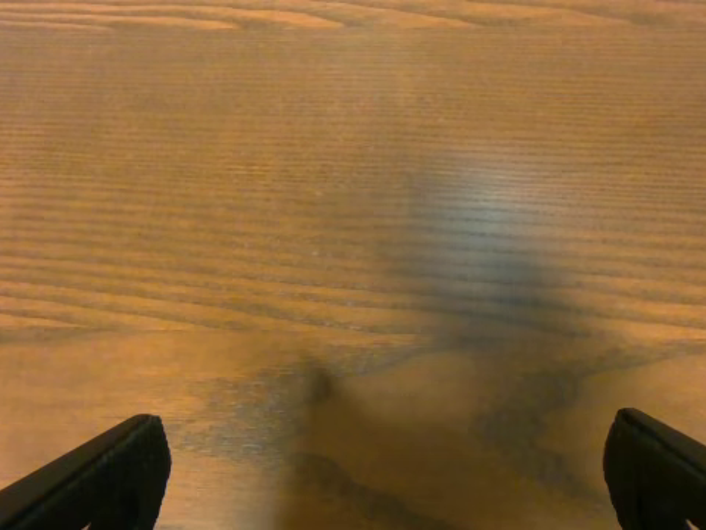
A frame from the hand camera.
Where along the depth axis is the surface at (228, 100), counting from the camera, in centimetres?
25.1 cm.
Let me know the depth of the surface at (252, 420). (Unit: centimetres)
17.8 cm.
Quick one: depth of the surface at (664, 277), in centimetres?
18.7 cm.
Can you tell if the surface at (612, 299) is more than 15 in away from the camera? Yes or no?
No.
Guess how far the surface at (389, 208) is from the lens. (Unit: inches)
8.4 in.
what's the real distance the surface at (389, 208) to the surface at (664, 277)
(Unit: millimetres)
117 mm.
